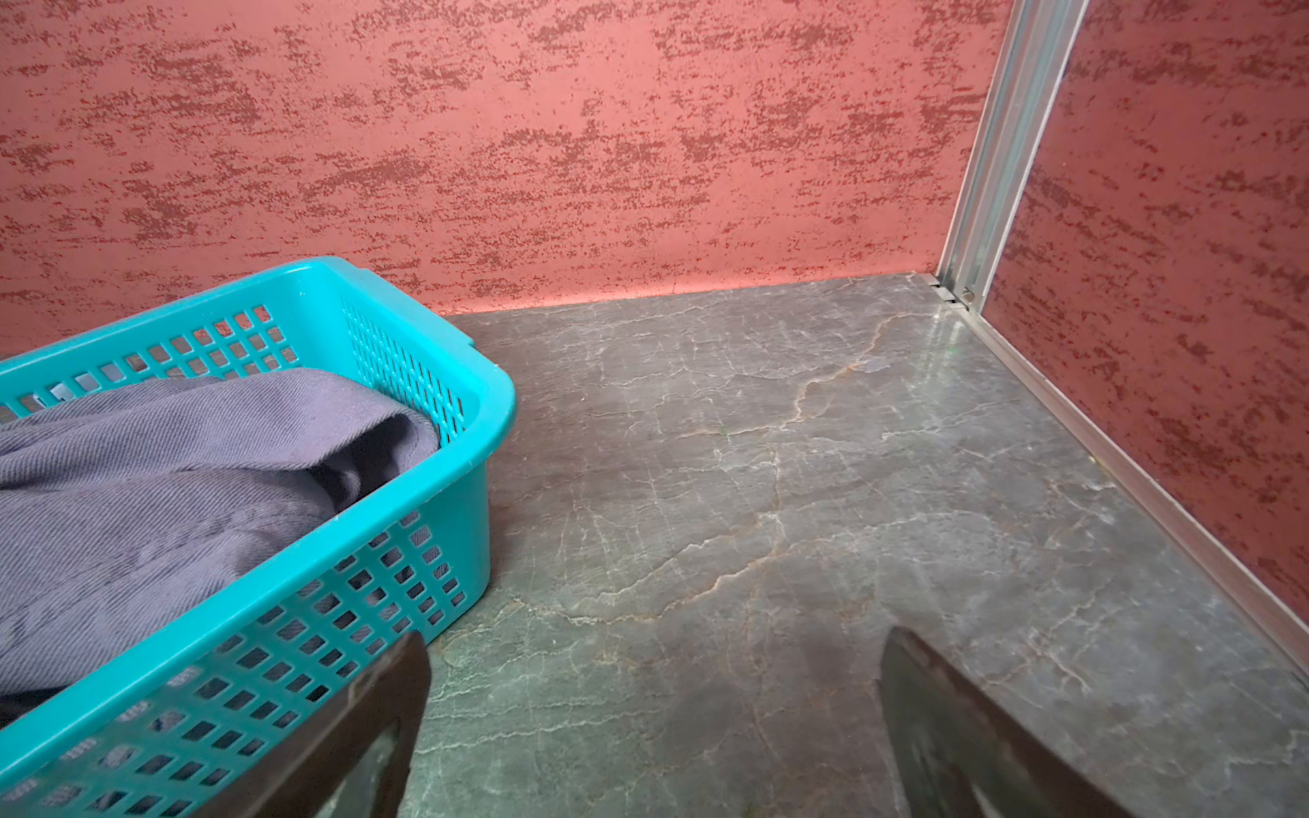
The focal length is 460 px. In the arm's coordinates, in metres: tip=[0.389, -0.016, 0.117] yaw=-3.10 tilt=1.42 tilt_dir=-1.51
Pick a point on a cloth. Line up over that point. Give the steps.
Cloth: at (161, 481)
Spot straight below the gripper: below the picture
Offset right in the picture ≈ -0.186 m
Offset up in the picture ≈ 0.080 m
Picture right, in the arm's axes = (cos(yaw), sin(yaw)) = (cos(-3.10), sin(-3.10)) = (-0.999, -0.042)
Picture up, in the arm's axes = (-sin(yaw), cos(yaw)) = (0.042, -0.999)
Move = offset right × picture right + offset up × picture up = -0.186 × (-0.999, -0.042) + 0.080 × (0.042, -0.999) = (0.189, -0.072) m
Target = tip + move = (0.389, -0.016) + (0.189, -0.072) = (0.578, -0.088) m
Length of the move = √(0.189² + (-0.072)²) = 0.202 m
Lined up already (within 0.02 m)? 0.202 ≥ 0.02, so no
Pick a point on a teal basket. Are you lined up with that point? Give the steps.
Teal basket: at (157, 731)
Spot straight below the gripper: below the picture
Offset right in the picture ≈ -0.141 m
Offset up in the picture ≈ 0.008 m
Picture right, in the arm's axes = (cos(yaw), sin(yaw)) = (cos(-3.10), sin(-3.10)) = (-0.999, -0.042)
Picture up, in the arm's axes = (-sin(yaw), cos(yaw)) = (0.042, -0.999)
Move = offset right × picture right + offset up × picture up = -0.141 × (-0.999, -0.042) + 0.008 × (0.042, -0.999) = (0.141, -0.002) m
Target = tip + move = (0.389, -0.016) + (0.141, -0.002) = (0.530, -0.018) m
Length of the move = √(0.141² + (-0.002)²) = 0.141 m
Lined up (within 0.02 m)? 0.141 ≥ 0.02, so no
